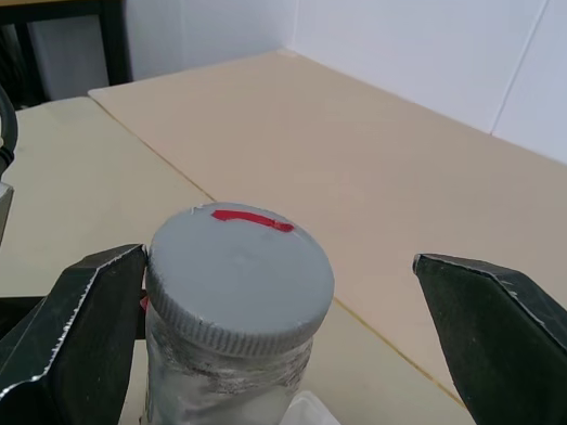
The spot at <353, 335> appears at a camera distance of 12.4 inches.
The spot at <118, 267> appears at a camera distance of 3.1 inches.
The spot at <480, 107> appears at a camera distance of 24.9 inches.
The spot at <254, 325> appears at a camera distance of 3.1 inches.
The spot at <492, 115> appears at a camera distance of 24.6 inches.
The spot at <172, 308> appears at a camera distance of 3.2 inches.
The range from the camera to the spot at <107, 259> is 3.1 inches.
